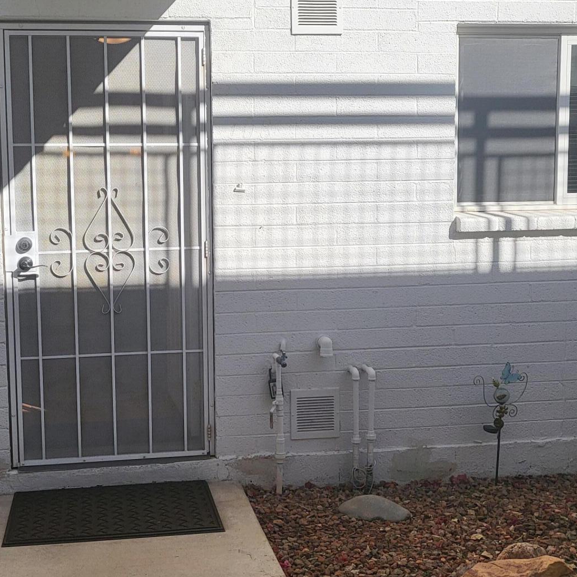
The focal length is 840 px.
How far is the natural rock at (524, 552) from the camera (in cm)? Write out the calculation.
Opposite edges: (498, 555), (545, 553)
Actual span ≈ 18.5 cm
Span in the image = √((545 − 498)² + (555 − 553)²) = 47 px
Distance from the camera = focal length × actual span ÷ span in the image = 840 × 18.5 ÷ 47 = 330.6 cm
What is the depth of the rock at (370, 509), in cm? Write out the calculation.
Opposite edges: (338, 508), (409, 512)
Actual span ≈ 31.9 cm
Span in the image = √((409 − 338)² + (512 − 508)²) = 71 px
Distance from the camera = focal length × actual span ÷ span in the image = 840 × 31.9 ÷ 71 = 377.4 cm
